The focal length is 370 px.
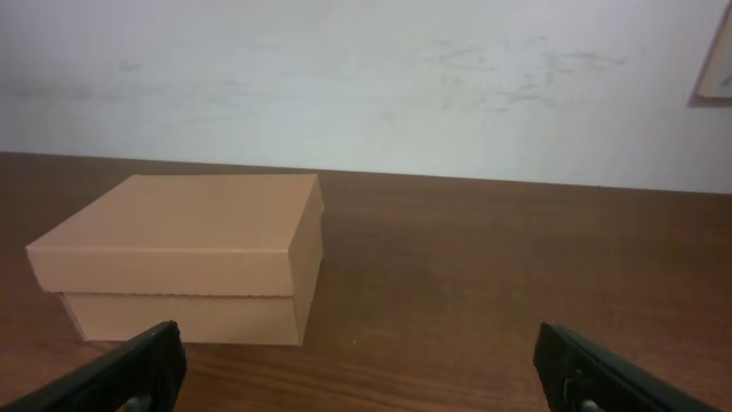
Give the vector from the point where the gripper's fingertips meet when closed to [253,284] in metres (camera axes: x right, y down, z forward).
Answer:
(-0.081, 0.024, 0.179)

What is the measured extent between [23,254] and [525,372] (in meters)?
0.55

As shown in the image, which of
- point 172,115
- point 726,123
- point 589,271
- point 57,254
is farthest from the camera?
point 172,115

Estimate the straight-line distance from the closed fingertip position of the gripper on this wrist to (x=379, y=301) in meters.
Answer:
0.27

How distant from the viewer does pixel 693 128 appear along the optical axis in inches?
20.41

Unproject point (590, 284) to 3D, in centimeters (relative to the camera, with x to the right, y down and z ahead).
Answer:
(23.1, 8.1, 37.4)

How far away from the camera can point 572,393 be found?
0.08 meters

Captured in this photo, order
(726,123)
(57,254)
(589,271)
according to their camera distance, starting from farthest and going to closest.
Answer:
(726,123)
(589,271)
(57,254)

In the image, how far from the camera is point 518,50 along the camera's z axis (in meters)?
0.51

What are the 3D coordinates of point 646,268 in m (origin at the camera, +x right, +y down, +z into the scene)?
(0.305, 0.068, 0.395)

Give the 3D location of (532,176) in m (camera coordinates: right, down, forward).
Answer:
(0.272, -0.045, 0.593)

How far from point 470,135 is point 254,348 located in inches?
17.32

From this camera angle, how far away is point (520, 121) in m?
0.56

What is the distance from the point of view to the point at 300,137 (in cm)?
63.9

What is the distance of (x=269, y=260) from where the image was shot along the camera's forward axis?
26.4 centimetres

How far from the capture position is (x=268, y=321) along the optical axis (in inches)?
11.69

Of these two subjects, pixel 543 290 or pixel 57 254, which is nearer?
pixel 57 254

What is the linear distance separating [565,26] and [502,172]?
219mm

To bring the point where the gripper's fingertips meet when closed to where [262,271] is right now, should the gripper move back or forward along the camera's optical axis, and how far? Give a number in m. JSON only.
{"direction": "forward", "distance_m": 0.174}

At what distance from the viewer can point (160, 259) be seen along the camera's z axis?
0.27m

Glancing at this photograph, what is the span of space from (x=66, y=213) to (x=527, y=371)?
609 millimetres

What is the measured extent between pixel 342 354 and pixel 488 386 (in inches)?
4.53

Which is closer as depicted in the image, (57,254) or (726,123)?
(57,254)

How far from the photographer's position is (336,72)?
0.58 metres

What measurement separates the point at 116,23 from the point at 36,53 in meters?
0.19

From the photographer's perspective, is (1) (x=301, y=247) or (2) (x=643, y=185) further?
(2) (x=643, y=185)

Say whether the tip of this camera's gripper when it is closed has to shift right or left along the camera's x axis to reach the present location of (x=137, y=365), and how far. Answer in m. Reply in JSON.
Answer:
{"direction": "left", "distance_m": 0.046}
